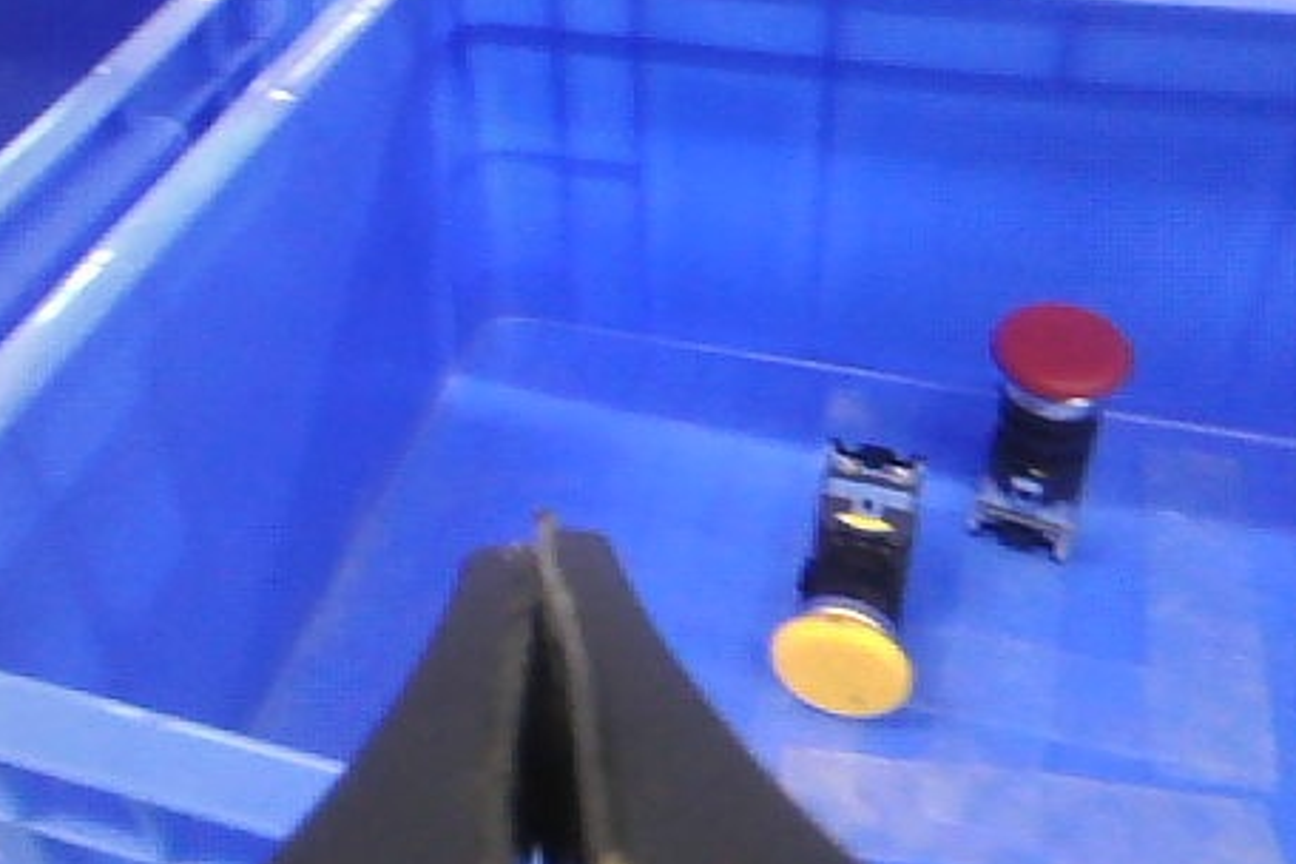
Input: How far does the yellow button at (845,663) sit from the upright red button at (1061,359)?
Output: Close to 10.8cm.
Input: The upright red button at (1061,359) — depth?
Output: The depth is 40.7cm.
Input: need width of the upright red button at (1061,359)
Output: It's about 3.9cm across.
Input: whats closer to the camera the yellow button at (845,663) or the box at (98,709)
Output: the box
